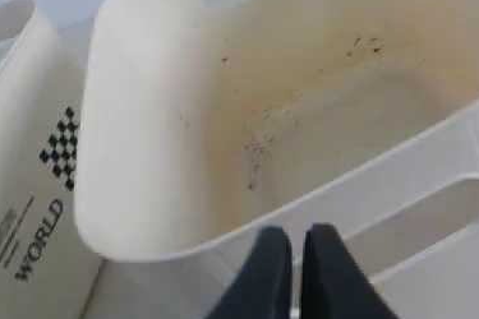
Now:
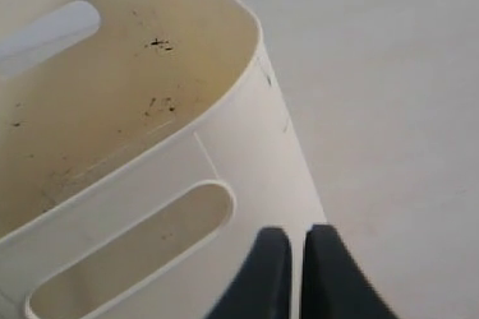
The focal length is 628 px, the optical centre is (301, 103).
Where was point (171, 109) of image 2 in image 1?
[376, 49]
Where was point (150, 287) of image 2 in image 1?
[389, 281]
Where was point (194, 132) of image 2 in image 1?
[467, 118]
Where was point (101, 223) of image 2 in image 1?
[349, 215]
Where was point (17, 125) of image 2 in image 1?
[224, 59]
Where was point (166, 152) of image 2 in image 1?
[430, 140]
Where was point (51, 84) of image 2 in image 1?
[258, 19]
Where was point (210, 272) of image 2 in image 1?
[455, 270]
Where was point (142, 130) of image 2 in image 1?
[345, 71]
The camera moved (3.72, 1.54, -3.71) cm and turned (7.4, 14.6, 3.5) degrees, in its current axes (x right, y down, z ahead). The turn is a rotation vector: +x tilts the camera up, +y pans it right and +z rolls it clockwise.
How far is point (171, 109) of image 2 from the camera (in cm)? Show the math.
Same point in image 1: (376, 49)
Lens distortion: small
Corrected for the turn = (376, 49) rotated by (-7.4, -14.6, -3.5) degrees = (214, 131)
Disparity in x = 214 - 171 = 43 px
Pixels from centre = 214 - 301 = -87 px
Depth = (focal length × move right - pixels from centre × move ahead) / disparity = (628 × 3.72 - (-87) × (-3.71)) / 43 = (2336.16 - 322.77) / 43 = 2013.39 / 43 = 46.8 cm
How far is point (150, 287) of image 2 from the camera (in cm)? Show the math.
Same point in image 1: (389, 281)
Lens distortion: small
Corrected for the turn = (389, 281) rotated by (-7.4, -14.6, -3.5) degrees = (242, 370)
Disparity in x = 242 - 150 = 92 px
Pixels from centre = 242 - 301 = -59 px
Depth = (focal length × move right - pixels from centre × move ahead) / disparity = (628 × 3.72 - (-59) × (-3.71)) / 92 = (2336.16 - 218.89) / 92 = 2117.27 / 92 = 23.0 cm
